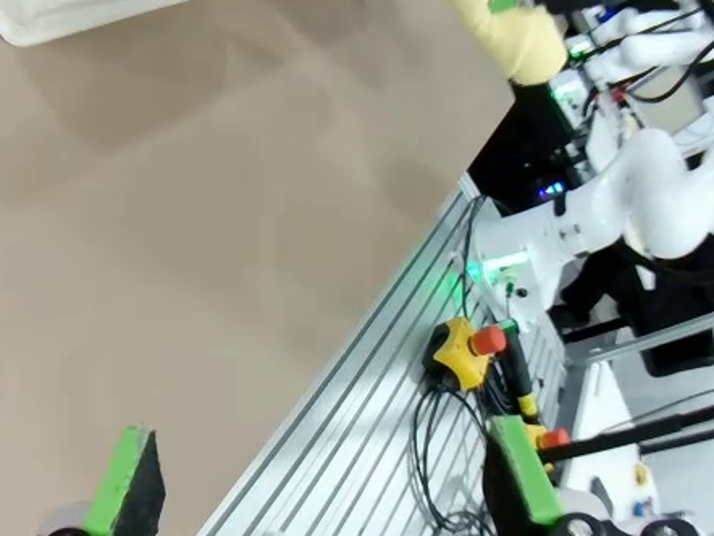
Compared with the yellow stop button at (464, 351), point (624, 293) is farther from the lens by one hundred forty-five centimetres.
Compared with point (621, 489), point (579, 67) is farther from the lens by seventy-five centimetres.
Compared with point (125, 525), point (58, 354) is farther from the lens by twenty centimetres.
